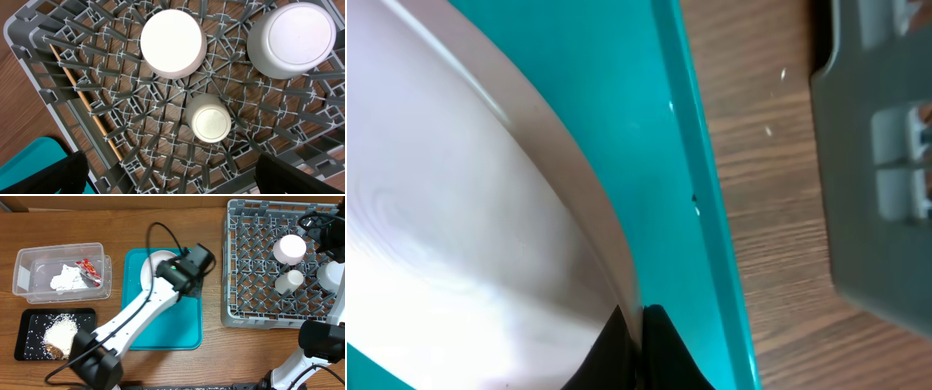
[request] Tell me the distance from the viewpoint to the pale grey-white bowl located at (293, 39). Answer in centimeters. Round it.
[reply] The depth is 25 centimetres.
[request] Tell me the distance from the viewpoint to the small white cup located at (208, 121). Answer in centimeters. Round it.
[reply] I'd say 25 centimetres.
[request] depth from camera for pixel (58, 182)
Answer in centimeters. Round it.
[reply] Roughly 7 centimetres.
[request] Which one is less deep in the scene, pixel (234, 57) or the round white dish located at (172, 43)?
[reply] the round white dish located at (172, 43)
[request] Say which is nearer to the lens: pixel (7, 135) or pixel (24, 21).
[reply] Pixel (24, 21).
